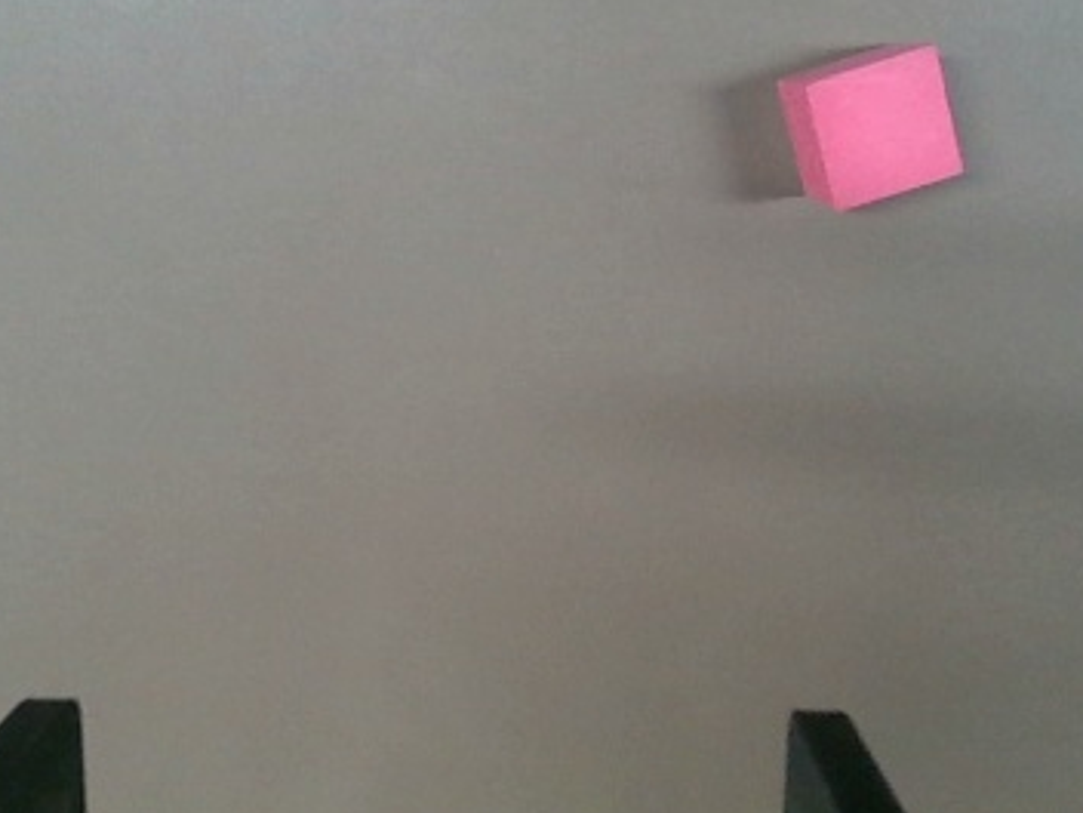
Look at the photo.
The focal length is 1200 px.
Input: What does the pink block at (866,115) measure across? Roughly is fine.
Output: 7 cm
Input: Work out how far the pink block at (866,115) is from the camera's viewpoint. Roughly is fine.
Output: 53 cm
